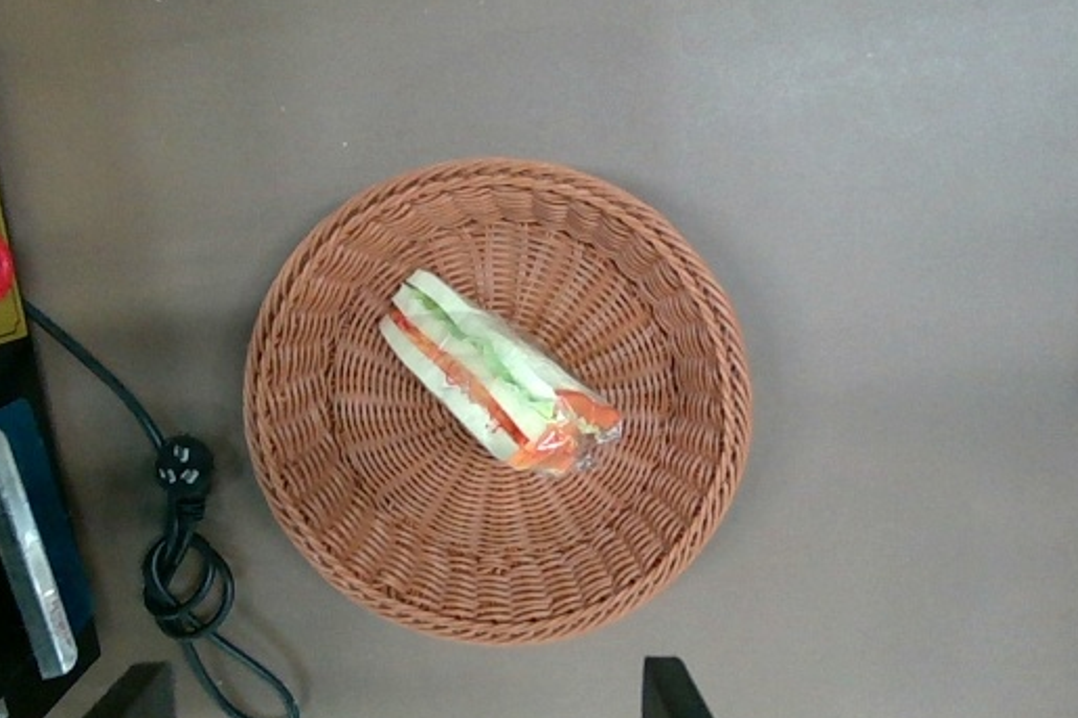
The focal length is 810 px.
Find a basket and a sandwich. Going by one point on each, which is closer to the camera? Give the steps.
Basket: pixel (333, 472), depth ≈ 52.4 cm
Sandwich: pixel (501, 371), depth ≈ 42.0 cm
Depths: 42.0 < 52.4
Closer: sandwich
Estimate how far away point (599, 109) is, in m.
0.49
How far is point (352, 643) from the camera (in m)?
0.57
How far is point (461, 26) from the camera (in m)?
0.49
